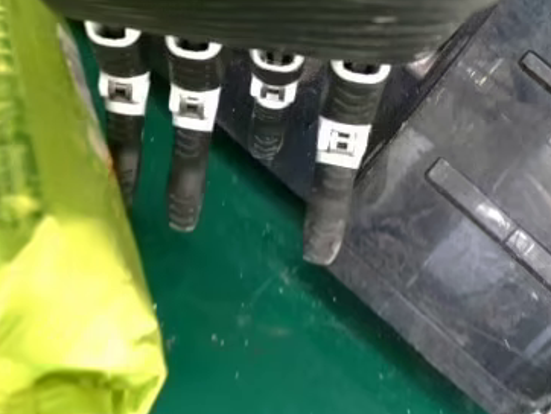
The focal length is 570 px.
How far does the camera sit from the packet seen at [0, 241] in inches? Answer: around 3 inches
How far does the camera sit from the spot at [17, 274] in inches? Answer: around 3 inches
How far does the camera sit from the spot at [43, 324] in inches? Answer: around 4 inches
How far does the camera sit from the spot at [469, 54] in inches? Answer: around 7 inches
